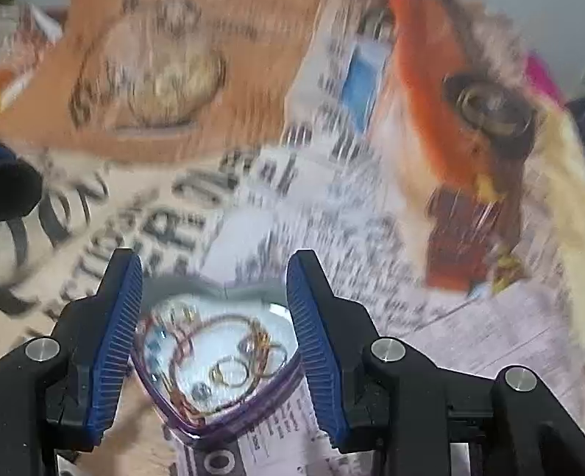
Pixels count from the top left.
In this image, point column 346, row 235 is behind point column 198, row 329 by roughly 78 millimeters.
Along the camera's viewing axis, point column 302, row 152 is 430 millimeters out.
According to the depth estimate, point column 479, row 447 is 79 millimeters from the camera.
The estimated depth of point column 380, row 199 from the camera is 420 millimeters.
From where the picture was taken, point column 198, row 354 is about 239 millimeters away.
